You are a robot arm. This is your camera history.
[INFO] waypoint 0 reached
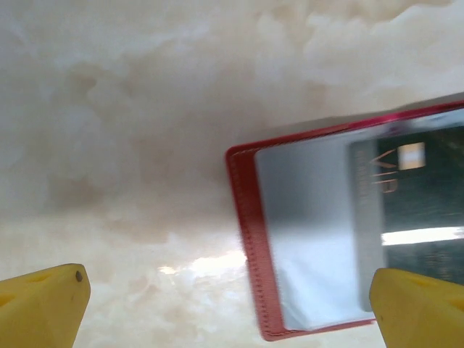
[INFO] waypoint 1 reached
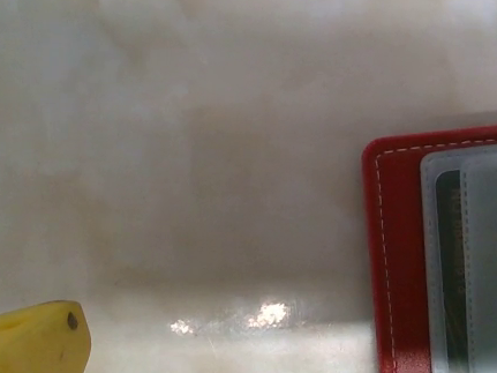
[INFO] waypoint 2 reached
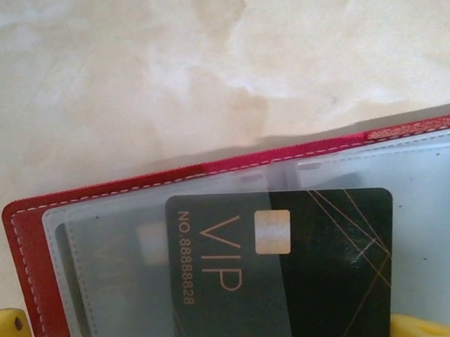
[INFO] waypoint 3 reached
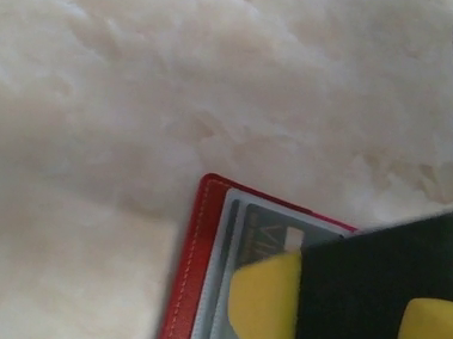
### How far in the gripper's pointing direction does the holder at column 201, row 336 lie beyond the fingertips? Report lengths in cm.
It's 7cm.

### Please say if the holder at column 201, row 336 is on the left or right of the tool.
Right for the holder at column 201, row 336.

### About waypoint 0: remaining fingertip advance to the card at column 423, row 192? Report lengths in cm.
Approx. 5cm.

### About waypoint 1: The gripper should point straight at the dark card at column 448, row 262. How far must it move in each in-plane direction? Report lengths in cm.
Move 3cm right and 0cm up.

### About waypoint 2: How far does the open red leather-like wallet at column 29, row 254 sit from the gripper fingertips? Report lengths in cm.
Looks like 5cm.

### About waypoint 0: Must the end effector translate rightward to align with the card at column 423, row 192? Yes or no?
Yes

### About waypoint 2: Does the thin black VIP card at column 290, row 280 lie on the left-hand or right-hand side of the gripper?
I'd say right.

